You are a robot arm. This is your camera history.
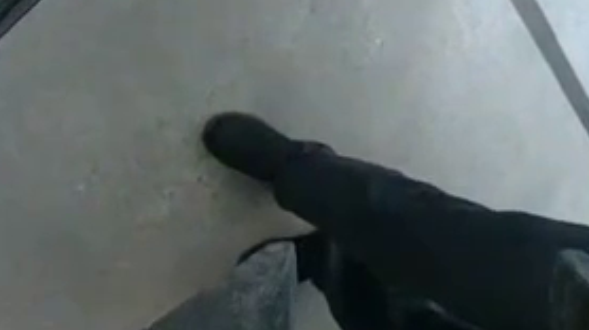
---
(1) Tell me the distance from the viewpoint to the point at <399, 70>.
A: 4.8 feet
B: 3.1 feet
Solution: A
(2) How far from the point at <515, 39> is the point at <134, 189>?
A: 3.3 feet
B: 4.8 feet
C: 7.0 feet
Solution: A
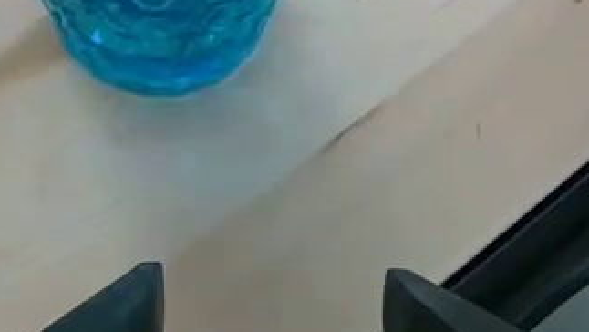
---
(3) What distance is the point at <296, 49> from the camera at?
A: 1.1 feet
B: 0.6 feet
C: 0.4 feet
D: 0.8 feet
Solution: B
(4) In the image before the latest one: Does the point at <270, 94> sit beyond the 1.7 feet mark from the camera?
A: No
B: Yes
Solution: B
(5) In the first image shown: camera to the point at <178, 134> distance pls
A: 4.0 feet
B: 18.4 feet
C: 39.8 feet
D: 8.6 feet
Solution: A
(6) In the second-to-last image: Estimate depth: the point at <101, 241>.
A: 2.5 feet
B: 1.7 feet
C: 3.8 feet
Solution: C
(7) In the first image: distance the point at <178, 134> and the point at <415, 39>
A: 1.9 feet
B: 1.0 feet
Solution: A
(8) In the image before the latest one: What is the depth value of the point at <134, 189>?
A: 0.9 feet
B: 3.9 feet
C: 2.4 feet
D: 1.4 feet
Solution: B
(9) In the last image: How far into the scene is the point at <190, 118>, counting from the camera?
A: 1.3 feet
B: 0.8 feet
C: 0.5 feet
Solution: C
